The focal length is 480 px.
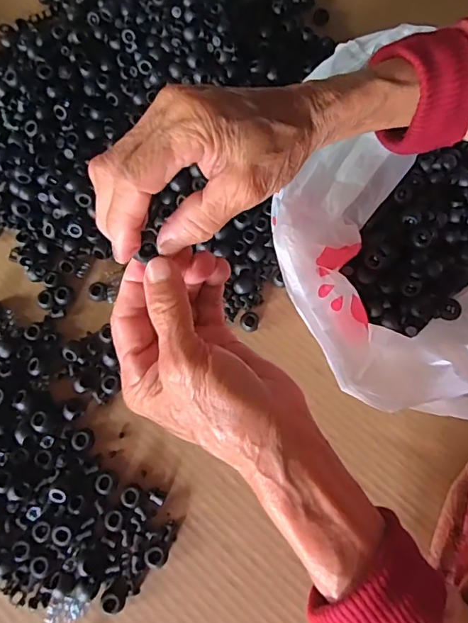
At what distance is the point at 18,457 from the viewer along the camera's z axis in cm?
35.7

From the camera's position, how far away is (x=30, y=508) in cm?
34.9

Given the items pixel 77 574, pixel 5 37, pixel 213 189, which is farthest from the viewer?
pixel 5 37

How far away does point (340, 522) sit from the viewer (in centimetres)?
24.2

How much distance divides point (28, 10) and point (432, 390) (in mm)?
507

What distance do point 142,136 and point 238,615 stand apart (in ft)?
1.01

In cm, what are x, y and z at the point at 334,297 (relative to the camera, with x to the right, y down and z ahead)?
(6.7, -1.1, 31.7)

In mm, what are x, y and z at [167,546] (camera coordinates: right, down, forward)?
(-43, 154, 344)

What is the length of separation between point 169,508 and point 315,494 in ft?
0.50

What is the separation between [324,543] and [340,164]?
24.6cm

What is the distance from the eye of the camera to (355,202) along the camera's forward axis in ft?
1.14

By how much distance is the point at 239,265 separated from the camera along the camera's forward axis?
39.2 centimetres

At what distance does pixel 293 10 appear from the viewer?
1.474 ft

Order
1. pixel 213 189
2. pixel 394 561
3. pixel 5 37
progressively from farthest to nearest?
pixel 5 37
pixel 394 561
pixel 213 189

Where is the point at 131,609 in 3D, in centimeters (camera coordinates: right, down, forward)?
(-6.6, 19.2, 34.1)

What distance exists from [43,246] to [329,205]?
0.23m

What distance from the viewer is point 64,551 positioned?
13.46 inches

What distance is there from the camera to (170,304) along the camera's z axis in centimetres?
23.0

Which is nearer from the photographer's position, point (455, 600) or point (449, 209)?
point (455, 600)

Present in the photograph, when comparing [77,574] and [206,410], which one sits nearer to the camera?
[206,410]

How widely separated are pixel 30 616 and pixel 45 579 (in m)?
0.02

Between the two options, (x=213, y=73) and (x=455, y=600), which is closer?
(x=455, y=600)

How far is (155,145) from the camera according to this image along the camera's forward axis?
20.2 centimetres
